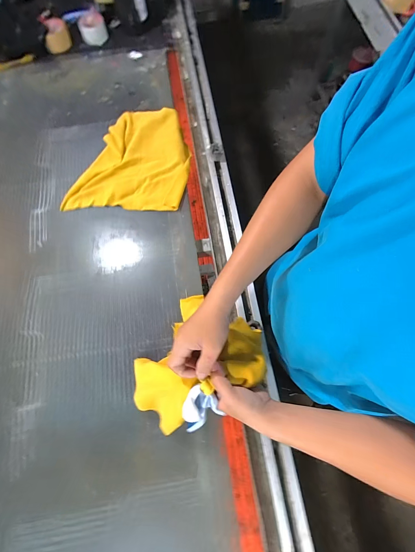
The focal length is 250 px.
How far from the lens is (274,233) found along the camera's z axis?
0.368 metres

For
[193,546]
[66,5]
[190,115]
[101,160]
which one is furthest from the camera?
[66,5]

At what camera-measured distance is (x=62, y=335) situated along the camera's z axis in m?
0.574

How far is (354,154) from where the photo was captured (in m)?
0.246

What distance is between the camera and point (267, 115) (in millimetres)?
1815

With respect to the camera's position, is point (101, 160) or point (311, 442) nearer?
point (311, 442)

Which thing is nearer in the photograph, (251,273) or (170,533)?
(251,273)

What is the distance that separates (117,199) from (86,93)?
17.05 inches

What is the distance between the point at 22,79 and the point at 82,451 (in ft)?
3.710

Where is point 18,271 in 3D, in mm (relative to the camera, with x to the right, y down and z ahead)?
(-473, -9, 633)

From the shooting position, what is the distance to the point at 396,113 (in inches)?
8.02

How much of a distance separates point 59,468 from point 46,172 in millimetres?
734

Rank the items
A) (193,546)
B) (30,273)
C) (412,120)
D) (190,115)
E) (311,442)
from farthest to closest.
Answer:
(190,115)
(30,273)
(193,546)
(311,442)
(412,120)

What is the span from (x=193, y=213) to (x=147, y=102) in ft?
1.278

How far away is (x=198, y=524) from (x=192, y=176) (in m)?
1.099

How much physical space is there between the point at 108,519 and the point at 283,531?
321mm

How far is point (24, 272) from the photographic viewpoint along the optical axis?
2.052ft

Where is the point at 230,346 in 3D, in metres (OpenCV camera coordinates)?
(0.041, 0.123, 0.426)

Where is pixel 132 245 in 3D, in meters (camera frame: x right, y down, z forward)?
(-0.193, -0.079, 0.650)

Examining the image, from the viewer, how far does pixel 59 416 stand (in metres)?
0.518

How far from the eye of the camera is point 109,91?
0.834m

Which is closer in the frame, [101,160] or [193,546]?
[193,546]

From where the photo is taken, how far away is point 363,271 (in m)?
0.244
